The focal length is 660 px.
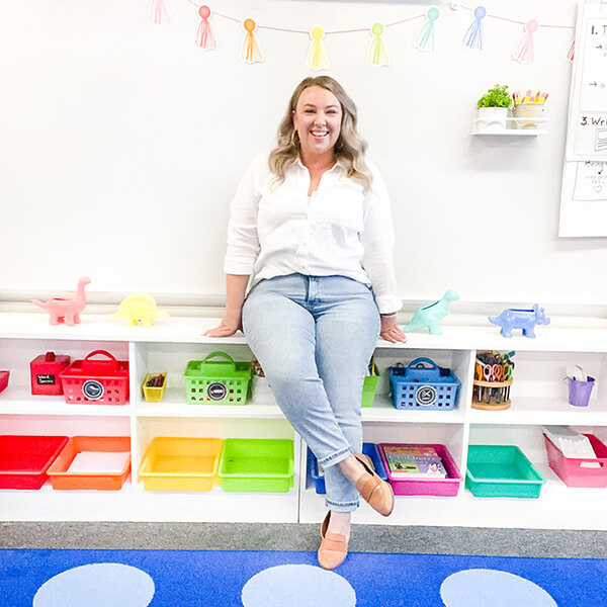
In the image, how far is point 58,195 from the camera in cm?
223

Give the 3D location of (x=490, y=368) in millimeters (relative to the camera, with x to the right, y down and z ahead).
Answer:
(620, 217, 2176)

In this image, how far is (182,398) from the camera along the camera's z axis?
7.35 ft

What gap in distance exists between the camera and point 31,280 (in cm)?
229

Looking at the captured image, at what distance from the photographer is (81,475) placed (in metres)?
2.08

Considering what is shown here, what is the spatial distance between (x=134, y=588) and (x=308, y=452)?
737mm

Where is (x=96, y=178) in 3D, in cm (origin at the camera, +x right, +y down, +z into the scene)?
(-70, -42, 222)

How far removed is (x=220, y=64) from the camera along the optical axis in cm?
215

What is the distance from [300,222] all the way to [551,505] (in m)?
1.23

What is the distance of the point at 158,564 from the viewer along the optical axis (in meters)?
1.88

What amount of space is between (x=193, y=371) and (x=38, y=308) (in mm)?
618

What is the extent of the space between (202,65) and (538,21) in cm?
111

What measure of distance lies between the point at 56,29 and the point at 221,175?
70 centimetres

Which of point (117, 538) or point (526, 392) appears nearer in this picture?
point (117, 538)

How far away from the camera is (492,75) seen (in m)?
2.19

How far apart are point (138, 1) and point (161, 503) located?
1.62 m

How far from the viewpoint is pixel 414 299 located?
7.59 feet

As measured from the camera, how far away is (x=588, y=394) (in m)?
2.27

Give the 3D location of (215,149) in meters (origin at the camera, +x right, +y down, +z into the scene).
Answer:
(-0.30, -0.52, 2.21)
